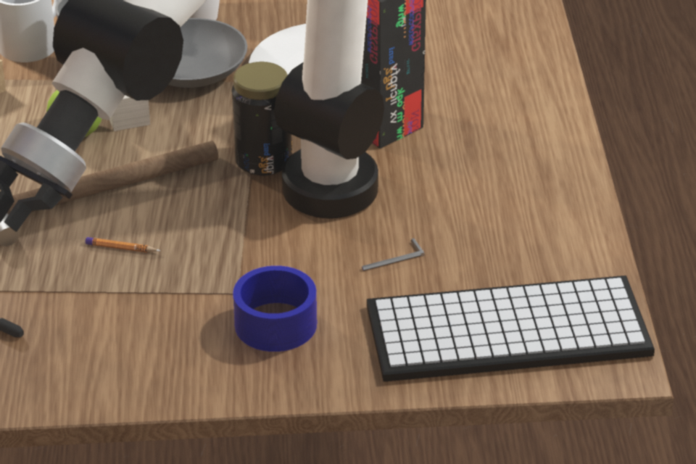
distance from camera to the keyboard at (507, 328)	7.4 feet
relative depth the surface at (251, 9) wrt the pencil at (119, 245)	1.4 feet
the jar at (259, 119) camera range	8.1 feet
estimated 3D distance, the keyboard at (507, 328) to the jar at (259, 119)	1.4 feet
